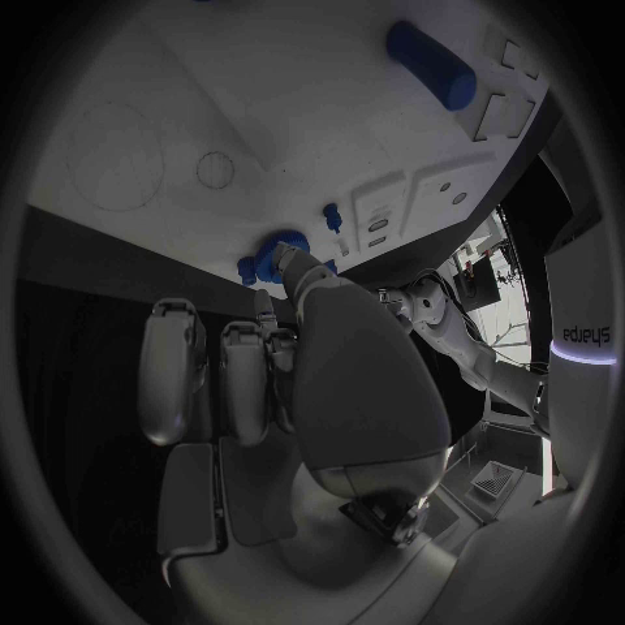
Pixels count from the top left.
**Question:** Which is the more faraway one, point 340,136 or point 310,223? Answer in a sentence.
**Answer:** Point 310,223, it's more distant.

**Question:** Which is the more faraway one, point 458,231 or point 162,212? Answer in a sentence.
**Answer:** Point 458,231, it's more distant.

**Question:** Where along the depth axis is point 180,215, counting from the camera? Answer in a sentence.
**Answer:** The camera is 9.9 cm from point 180,215.

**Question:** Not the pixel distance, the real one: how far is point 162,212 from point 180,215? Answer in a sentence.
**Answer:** That's roughly 1.4 cm.

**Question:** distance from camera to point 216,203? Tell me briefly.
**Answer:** 10.6 cm from the camera.

